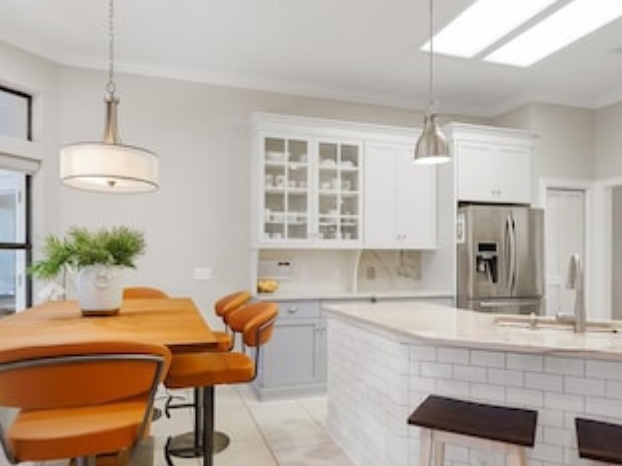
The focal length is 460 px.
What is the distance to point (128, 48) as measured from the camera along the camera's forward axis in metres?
3.96

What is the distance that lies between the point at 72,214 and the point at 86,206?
13 cm

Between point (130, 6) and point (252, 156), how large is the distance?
166cm

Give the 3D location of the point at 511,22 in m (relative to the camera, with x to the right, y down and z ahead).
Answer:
(1.53, -1.60, 3.48)

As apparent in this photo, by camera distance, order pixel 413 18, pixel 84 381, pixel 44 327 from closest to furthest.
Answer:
1. pixel 84 381
2. pixel 44 327
3. pixel 413 18

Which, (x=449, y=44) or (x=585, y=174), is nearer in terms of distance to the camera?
(x=449, y=44)

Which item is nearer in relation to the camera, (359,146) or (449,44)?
(449,44)

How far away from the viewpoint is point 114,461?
2.28m

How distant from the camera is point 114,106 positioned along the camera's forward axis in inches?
114

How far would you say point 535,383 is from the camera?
6.51 feet

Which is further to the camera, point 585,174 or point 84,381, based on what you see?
point 585,174

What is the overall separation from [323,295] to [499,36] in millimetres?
2639

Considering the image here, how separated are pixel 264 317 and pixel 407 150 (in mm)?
2937

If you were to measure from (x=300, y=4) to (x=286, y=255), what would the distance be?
7.76ft

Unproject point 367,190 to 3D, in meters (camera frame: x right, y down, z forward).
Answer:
(0.59, -0.44, 4.68)

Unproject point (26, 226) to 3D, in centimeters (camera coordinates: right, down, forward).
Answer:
(-244, -6, 396)

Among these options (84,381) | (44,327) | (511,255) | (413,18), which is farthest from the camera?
(511,255)

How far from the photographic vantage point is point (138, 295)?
3.56 meters

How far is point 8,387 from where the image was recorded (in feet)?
4.39

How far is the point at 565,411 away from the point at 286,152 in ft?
10.7

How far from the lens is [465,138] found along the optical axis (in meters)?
4.71

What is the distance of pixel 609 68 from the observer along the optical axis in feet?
14.0

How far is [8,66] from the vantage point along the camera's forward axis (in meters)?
3.69
